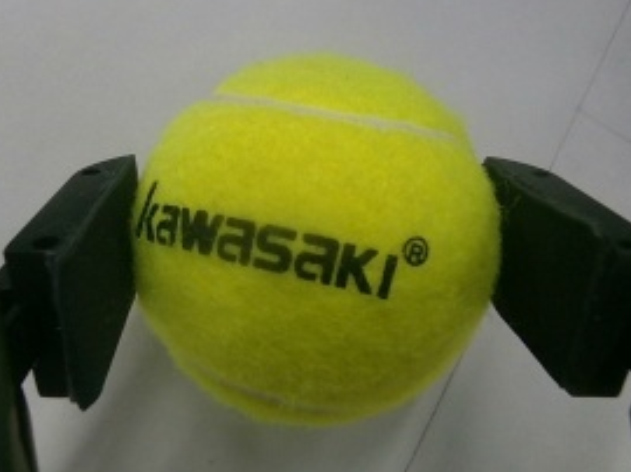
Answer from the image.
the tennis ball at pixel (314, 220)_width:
2.5 inches
